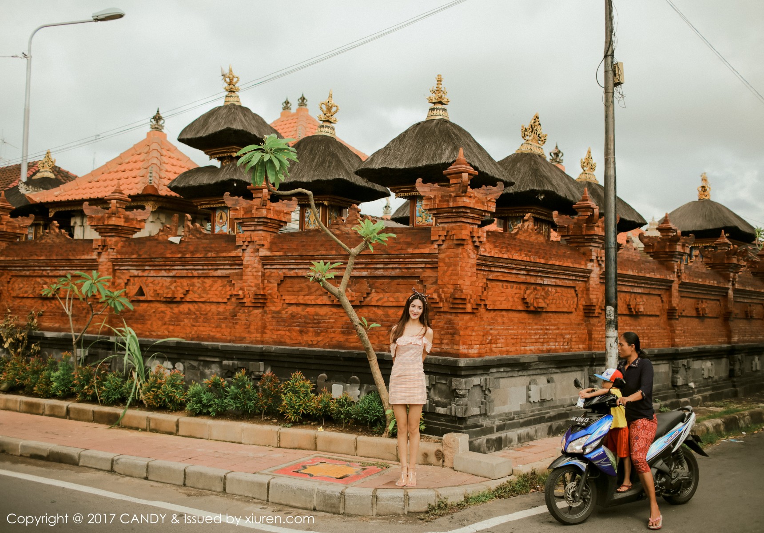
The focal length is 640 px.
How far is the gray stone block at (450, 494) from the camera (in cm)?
673.4
